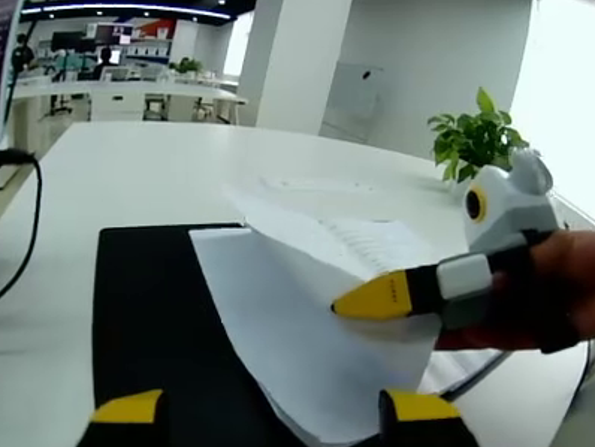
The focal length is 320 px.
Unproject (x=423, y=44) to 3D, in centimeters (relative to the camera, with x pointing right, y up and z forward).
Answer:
(131.4, 185.3, 267.5)

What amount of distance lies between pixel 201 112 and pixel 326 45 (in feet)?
9.179

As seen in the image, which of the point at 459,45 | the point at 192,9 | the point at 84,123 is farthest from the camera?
the point at 192,9

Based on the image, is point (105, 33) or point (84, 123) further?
point (105, 33)

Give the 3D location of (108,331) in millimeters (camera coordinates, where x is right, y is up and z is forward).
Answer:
(-150, -84, 208)

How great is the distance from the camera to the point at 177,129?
890 mm

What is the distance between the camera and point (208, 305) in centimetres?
26.8

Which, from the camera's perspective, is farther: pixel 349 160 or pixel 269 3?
pixel 269 3

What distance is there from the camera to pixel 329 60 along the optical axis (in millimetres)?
2881

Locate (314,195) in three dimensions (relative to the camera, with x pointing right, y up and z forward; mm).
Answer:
(33, 54, 599)

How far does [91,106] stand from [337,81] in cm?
276.6

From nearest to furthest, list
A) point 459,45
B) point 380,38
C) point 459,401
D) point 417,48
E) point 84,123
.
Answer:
point 459,401
point 84,123
point 459,45
point 417,48
point 380,38

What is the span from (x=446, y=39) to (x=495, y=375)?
322.3cm

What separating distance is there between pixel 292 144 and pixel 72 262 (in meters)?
0.830

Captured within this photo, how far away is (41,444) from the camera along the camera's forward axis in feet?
0.349

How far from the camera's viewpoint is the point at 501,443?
0.184 meters

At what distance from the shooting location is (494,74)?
215.1cm

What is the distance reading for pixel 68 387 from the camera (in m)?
0.151

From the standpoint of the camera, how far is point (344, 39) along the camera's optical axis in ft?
11.488

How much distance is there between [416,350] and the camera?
0.181 m

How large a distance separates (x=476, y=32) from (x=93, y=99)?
10.669 ft

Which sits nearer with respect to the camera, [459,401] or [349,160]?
[459,401]

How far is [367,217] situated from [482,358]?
0.338 m
